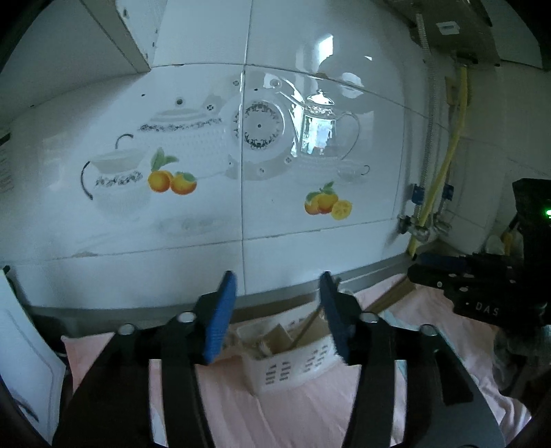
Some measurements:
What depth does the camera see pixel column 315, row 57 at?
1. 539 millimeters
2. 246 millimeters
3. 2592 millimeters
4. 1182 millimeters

2. 246 millimeters

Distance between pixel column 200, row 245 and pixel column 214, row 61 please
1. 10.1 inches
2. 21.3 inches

1. 10.1 inches

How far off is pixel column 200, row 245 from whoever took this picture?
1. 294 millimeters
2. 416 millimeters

1. 294 millimeters

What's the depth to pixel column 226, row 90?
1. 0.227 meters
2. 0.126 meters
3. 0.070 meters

1. 0.227 meters

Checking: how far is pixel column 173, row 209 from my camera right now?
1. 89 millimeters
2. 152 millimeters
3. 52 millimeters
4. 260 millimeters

4. 260 millimeters

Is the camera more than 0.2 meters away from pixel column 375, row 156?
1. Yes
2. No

1. Yes

